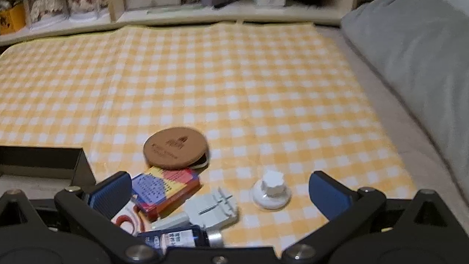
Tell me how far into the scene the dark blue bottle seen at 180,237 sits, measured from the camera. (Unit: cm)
From where the picture was taken, the dark blue bottle seen at 180,237 is about 25.6 cm away.
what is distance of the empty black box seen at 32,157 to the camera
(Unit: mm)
The distance from the camera to the empty black box seen at 32,157 is 331 mm.
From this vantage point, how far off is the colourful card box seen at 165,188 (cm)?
Along the camera's viewing axis, the colourful card box seen at 165,188 is 34.0 cm out.
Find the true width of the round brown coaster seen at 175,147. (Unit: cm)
The breadth of the round brown coaster seen at 175,147 is about 9.9 cm.
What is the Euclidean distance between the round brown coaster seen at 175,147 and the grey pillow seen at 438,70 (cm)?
Taking depth into account, the round brown coaster seen at 175,147 and the grey pillow seen at 438,70 are 50.8 cm apart.
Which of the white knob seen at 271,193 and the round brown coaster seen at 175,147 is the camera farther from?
From the camera's viewpoint, the farther of the white knob seen at 271,193 and the round brown coaster seen at 175,147 is the round brown coaster.
